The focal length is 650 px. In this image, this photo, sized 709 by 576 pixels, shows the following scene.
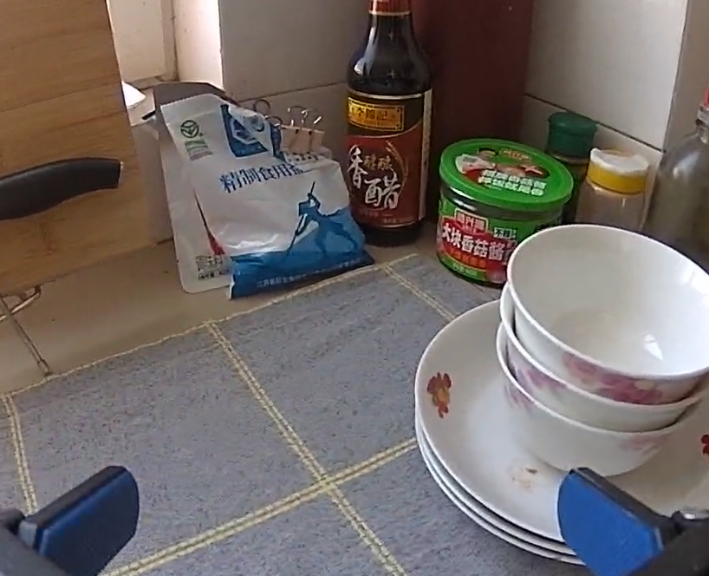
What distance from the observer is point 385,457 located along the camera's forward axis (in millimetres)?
336

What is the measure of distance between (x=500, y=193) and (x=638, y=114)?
0.480 ft

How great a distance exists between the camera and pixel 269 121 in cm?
46.8

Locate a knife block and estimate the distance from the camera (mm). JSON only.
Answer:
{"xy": [473, 24], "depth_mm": 477}

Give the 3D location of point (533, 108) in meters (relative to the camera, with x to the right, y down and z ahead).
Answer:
(0.163, -0.165, 0.559)

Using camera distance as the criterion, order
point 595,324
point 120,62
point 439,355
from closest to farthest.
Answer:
point 595,324
point 439,355
point 120,62

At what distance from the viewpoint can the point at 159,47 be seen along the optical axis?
0.550 meters

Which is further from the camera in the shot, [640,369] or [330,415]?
[330,415]

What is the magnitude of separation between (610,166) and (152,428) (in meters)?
0.362

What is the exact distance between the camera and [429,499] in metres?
0.313

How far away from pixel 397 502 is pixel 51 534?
9.35 inches

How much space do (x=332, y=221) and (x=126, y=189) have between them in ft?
0.499

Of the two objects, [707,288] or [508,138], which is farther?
[508,138]

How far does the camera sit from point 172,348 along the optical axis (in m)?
0.412

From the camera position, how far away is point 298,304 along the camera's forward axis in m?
0.454

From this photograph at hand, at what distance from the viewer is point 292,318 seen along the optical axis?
44.1cm

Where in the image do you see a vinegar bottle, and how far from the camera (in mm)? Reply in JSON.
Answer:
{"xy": [388, 119], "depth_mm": 466}

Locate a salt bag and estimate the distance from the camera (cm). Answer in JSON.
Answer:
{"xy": [262, 206], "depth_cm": 45.6}

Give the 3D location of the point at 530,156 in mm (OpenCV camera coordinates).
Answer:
(140, -106, 496)

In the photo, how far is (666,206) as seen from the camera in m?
0.416
